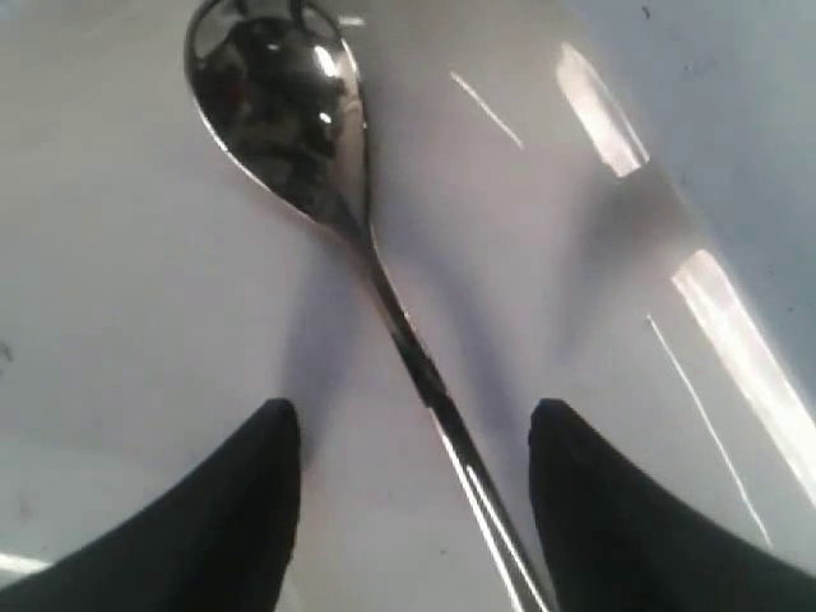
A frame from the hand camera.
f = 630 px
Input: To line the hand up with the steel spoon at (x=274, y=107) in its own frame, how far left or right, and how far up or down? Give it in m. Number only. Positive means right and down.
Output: -0.025, -0.061
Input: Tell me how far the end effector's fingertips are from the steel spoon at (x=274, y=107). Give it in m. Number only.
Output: 0.067
